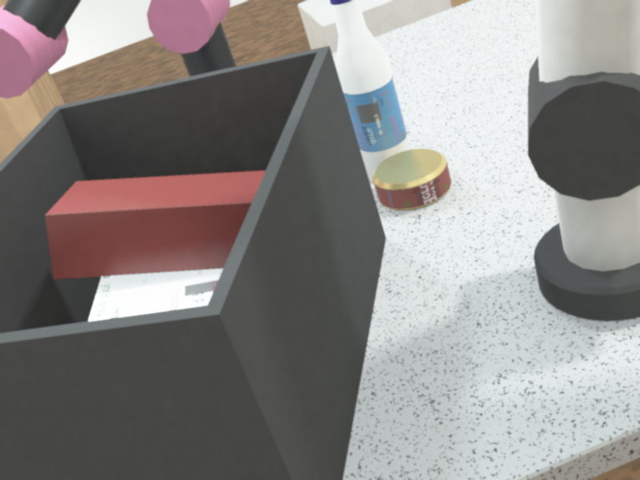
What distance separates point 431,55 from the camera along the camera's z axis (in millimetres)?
1311

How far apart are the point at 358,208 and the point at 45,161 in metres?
0.310

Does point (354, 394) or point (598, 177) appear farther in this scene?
point (354, 394)

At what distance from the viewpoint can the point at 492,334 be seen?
2.412 ft

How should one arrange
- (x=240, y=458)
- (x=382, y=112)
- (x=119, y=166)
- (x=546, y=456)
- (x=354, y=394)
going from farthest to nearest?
(x=382, y=112) > (x=119, y=166) > (x=354, y=394) > (x=546, y=456) > (x=240, y=458)

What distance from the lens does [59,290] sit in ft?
2.730

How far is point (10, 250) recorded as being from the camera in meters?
0.770

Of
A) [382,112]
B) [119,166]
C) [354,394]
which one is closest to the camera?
[354,394]

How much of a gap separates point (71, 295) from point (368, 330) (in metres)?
0.299

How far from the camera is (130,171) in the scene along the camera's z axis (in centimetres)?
90.6

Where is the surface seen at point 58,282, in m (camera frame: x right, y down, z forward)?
(-0.254, 0.041, 0.833)

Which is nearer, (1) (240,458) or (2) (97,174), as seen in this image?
(1) (240,458)

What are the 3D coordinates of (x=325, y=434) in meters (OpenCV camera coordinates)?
(0.004, 0.141, 0.622)

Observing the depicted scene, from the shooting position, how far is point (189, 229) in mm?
673

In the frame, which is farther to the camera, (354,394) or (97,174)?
(97,174)

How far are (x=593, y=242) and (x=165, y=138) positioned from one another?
43.4 cm

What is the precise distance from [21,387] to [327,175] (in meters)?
0.310

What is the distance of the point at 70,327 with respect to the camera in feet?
1.675

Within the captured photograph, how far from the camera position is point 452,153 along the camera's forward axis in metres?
1.030

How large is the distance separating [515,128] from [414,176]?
0.591 feet

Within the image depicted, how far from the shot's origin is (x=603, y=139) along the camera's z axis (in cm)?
62.5

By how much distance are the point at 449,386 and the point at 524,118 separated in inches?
18.45

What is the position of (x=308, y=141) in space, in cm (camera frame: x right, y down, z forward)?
(-0.9, -8.0, 69.1)
